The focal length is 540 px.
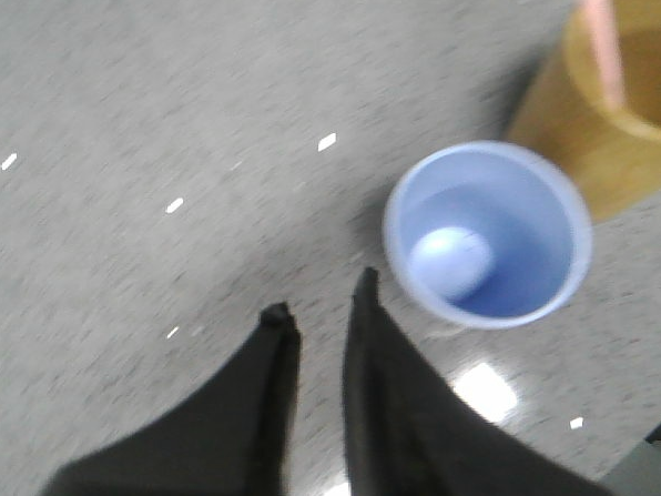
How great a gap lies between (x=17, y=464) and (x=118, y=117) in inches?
8.67

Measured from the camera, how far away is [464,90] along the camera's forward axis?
0.346 meters

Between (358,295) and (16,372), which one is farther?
(16,372)

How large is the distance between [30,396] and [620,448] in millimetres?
336

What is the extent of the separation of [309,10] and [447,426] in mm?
349

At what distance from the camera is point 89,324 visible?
338 mm

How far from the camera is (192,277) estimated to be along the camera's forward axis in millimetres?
338

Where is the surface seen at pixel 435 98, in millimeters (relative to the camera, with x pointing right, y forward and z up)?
(68, 347, 97)

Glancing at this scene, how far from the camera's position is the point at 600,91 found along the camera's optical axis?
0.657ft

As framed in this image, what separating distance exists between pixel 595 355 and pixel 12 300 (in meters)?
0.349

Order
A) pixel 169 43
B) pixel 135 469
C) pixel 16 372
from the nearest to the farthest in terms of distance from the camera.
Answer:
1. pixel 135 469
2. pixel 16 372
3. pixel 169 43

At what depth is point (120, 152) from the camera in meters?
0.358

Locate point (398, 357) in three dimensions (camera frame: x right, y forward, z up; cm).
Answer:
(1.2, 9.6, -1.9)

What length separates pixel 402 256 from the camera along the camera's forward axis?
8.63 inches

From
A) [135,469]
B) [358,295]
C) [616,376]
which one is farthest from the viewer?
[616,376]

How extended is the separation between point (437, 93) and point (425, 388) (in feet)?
0.963

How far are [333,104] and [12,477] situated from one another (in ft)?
0.964

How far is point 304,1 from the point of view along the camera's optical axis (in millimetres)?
369

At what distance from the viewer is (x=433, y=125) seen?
343 millimetres

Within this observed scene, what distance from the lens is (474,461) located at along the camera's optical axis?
66 mm

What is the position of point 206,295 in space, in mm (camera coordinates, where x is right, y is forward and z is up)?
(-75, 335, -29)

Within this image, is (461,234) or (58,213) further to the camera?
(58,213)

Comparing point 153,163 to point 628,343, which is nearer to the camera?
point 628,343
